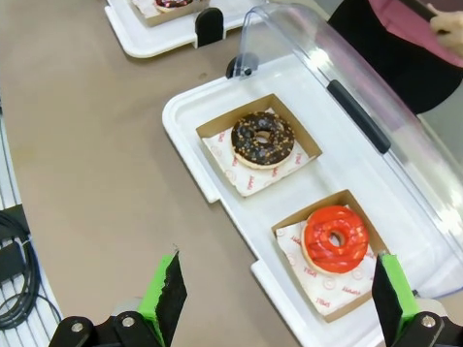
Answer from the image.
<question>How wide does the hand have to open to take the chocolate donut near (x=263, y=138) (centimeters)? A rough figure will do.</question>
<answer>Probably around 9 cm.</answer>
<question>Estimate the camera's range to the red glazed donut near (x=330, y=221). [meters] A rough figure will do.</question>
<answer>0.46 m from the camera.</answer>
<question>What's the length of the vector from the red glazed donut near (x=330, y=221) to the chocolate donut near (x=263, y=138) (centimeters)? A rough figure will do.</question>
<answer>My estimate is 15 cm.</answer>
